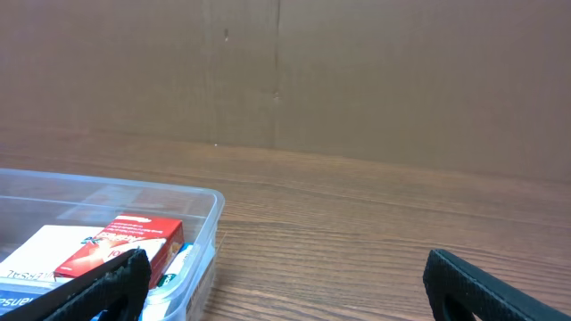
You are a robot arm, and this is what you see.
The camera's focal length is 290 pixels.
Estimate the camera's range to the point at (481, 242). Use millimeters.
The camera is 392 millimeters from the point at (481, 242).
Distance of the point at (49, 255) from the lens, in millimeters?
I'd say 276 millimeters.
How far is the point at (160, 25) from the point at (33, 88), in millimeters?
They're about 370 millimeters apart.
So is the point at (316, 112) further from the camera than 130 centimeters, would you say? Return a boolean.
false
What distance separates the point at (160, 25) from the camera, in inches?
The point at (160, 25) sits about 22.2 inches away.
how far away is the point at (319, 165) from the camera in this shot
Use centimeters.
58.3 centimeters, roughly.
